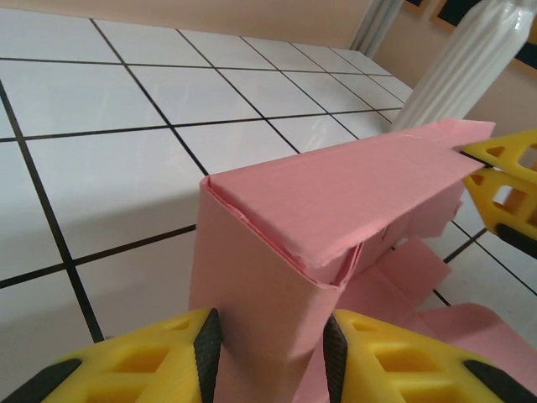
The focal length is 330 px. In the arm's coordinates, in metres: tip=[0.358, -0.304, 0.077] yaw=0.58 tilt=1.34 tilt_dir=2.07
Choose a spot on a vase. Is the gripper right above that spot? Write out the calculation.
Vase: at (470, 64)
Where the gripper would land: (271, 324)
Error right in the picture ~ 0.181 m
Error up in the picture ~ 0.272 m
Picture right, in the arm's axes = (cos(yaw), sin(yaw)) = (cos(0.58), sin(0.58)) = (0.836, 0.548)
Picture up, in the arm's axes = (-sin(yaw), cos(yaw)) = (-0.548, 0.836)
Move = error right * picture right + error up * picture up = 0.181 * (0.836, 0.548) + 0.272 * (-0.548, 0.836) = (0.002, 0.327) m
New position = tip + move = (0.358, -0.304) + (0.002, 0.327) = (0.360, 0.023) m
Length of the move = sqrt(0.002**2 + 0.327**2) = 0.327 m
Lined up (within 0.02 m)? 0.327 >= 0.02, so no
